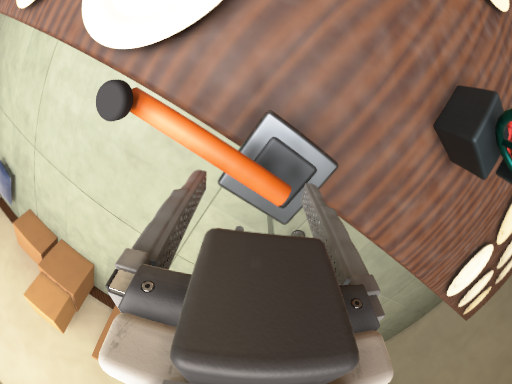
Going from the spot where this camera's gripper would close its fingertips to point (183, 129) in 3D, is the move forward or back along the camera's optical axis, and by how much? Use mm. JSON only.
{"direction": "back", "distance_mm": 33}

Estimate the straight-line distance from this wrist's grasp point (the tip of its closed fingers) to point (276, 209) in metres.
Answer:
0.07

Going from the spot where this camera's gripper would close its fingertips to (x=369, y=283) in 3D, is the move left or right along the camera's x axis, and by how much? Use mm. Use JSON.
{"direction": "right", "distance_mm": 50}

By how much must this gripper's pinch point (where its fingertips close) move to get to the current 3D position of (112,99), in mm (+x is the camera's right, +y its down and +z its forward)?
(-95, -57, -65)

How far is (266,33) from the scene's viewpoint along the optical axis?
0.20 meters

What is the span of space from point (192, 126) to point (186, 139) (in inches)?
0.41

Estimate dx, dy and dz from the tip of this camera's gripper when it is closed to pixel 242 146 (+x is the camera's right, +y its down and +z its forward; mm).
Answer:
(-12, -40, 29)

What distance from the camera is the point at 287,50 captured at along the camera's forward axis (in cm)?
20.6

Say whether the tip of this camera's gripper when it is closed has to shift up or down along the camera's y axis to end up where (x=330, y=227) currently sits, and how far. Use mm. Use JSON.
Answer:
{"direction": "down", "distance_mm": 26}

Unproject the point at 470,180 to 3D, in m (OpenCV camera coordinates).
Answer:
(0.474, -0.025, 0.272)

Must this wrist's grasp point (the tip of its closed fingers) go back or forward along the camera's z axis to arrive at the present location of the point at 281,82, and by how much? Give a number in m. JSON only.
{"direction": "forward", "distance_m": 0.057}

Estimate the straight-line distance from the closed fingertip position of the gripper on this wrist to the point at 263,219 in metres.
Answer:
1.10

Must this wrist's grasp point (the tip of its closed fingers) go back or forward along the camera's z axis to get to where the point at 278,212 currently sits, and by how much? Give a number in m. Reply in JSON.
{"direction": "forward", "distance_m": 0.060}

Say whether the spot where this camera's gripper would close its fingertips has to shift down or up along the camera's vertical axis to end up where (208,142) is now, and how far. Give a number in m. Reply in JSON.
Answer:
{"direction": "up", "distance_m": 0.030}

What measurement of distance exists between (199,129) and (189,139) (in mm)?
10

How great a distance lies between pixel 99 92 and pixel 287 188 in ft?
0.52

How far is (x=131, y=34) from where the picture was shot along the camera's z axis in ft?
0.57

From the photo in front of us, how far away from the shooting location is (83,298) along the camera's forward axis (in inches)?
58.90

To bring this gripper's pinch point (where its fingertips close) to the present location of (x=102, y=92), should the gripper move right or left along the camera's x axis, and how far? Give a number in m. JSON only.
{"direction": "left", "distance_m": 0.104}

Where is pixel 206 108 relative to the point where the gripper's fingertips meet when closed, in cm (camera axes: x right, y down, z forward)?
(-6.2, -10.1, 7.2)
